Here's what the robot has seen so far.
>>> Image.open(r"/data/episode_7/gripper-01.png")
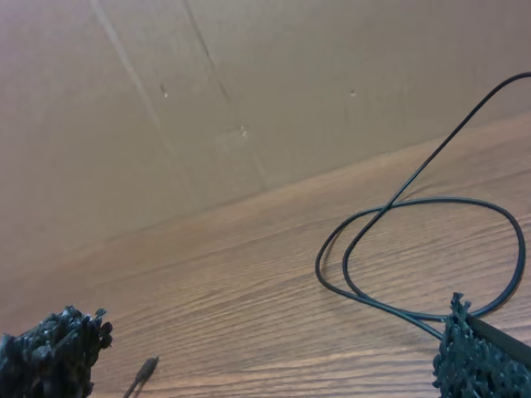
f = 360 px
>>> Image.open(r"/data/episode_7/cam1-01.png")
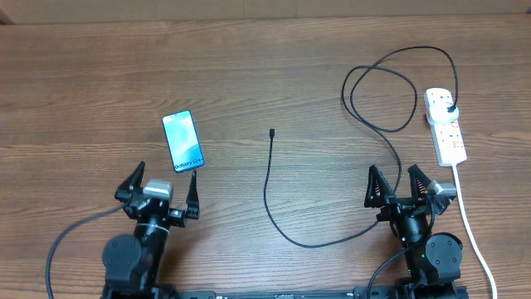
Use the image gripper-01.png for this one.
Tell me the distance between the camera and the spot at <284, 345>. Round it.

Around 33 centimetres.

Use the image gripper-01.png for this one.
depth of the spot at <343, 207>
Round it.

Around 50 centimetres.

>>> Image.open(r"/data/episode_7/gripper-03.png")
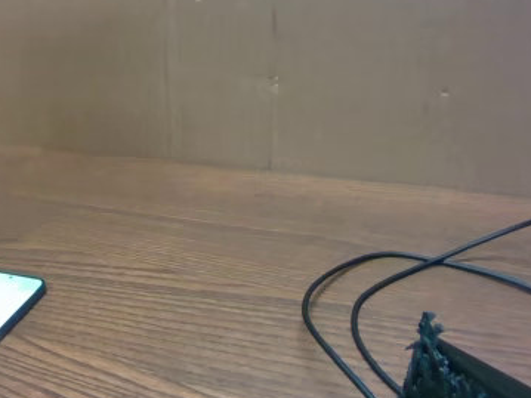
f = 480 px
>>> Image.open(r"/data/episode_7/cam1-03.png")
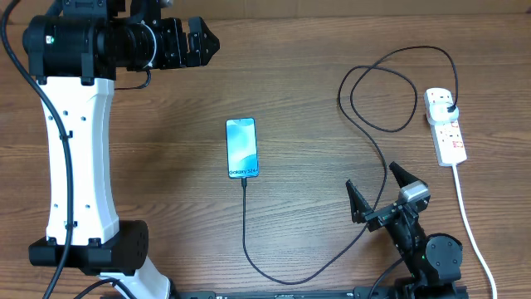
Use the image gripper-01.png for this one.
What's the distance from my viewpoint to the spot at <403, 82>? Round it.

Around 55 centimetres.

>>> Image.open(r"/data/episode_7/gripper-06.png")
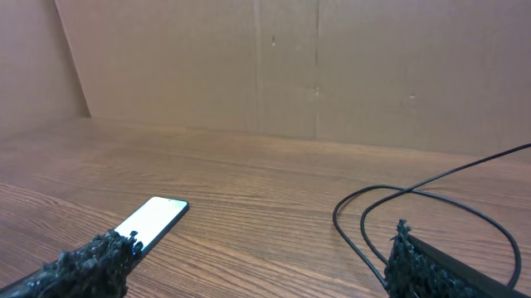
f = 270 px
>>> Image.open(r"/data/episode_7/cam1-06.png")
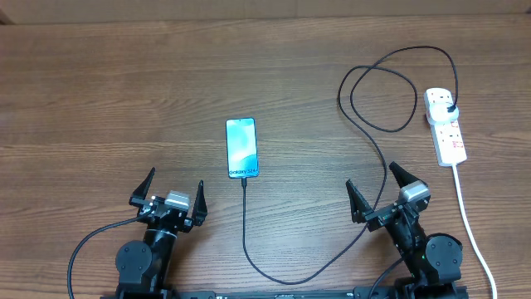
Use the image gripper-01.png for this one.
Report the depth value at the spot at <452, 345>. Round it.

Around 9 centimetres.

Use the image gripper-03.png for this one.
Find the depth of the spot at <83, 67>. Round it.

Around 67 centimetres.

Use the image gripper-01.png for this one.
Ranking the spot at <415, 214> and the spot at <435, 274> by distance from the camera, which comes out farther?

The spot at <415, 214>.

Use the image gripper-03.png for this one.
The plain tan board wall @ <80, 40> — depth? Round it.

Around 65 centimetres.

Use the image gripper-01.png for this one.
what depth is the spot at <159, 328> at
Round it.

Around 43 centimetres.

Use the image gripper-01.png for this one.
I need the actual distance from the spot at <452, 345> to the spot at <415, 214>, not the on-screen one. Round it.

Around 36 centimetres.

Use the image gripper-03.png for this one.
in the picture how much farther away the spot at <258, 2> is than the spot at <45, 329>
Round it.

Around 22 centimetres.

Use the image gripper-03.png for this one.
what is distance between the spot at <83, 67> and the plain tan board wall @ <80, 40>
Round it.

Around 4 centimetres.

